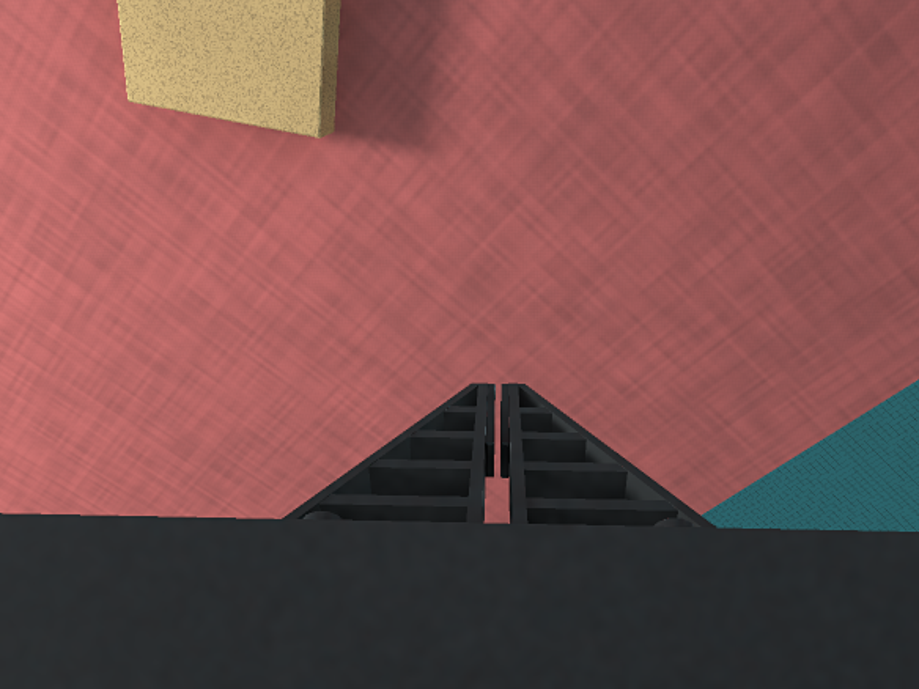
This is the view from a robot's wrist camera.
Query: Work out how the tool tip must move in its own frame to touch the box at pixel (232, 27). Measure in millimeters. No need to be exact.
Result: left 118; up 77; forward 176
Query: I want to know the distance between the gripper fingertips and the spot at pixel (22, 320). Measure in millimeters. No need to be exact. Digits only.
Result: 373
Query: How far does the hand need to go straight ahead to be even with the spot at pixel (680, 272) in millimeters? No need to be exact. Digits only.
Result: 197
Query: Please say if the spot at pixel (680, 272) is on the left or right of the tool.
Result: right
